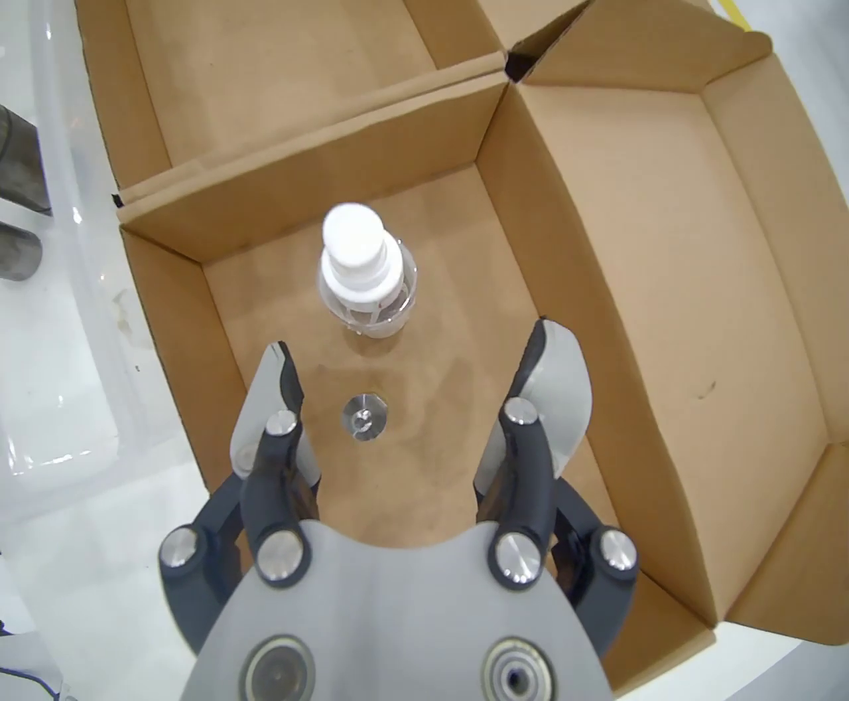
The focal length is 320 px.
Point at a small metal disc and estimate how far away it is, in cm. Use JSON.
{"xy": [362, 418], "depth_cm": 21.0}
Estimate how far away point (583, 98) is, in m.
0.171
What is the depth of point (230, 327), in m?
0.209
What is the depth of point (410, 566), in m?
0.056
